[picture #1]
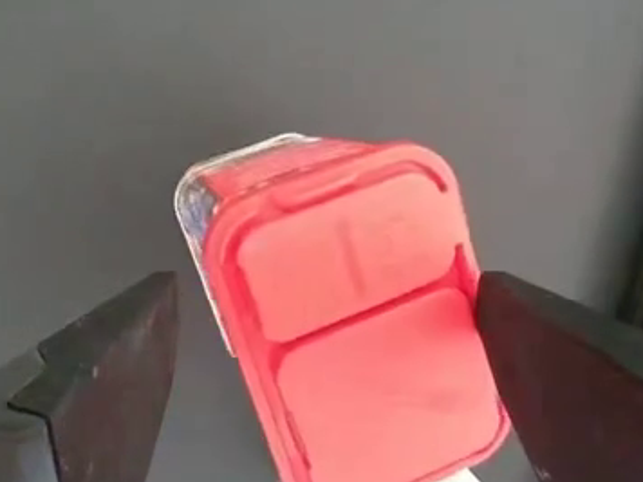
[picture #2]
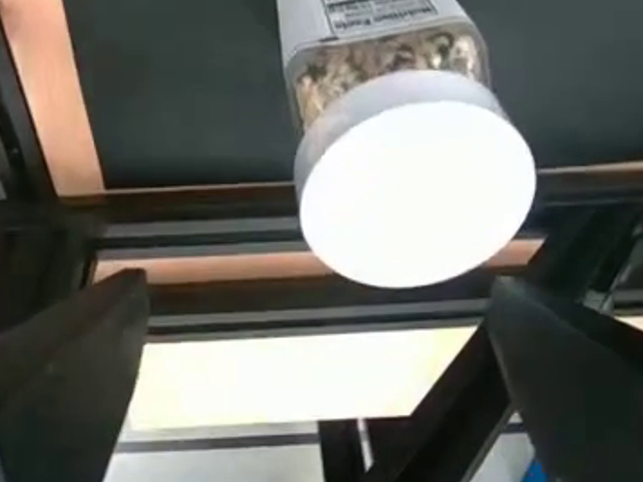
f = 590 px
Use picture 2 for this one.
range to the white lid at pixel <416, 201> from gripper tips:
1.0 inches
